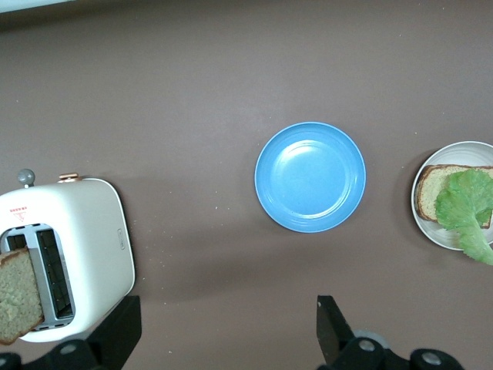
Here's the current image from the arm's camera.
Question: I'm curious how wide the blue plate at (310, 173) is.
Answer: 7.8 inches.

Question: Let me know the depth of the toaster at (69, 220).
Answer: 16.0 inches.

